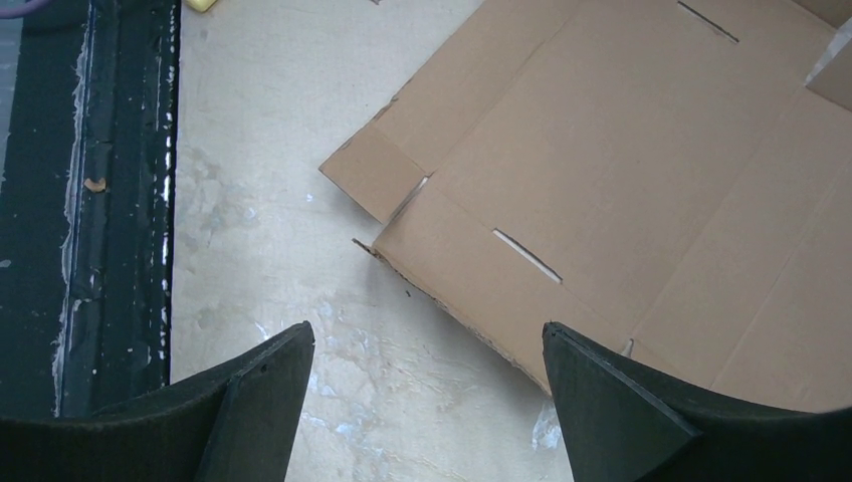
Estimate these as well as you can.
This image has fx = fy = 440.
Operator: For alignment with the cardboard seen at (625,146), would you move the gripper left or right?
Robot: right
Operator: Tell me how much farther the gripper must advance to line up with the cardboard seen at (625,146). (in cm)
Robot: 20.0 centimeters
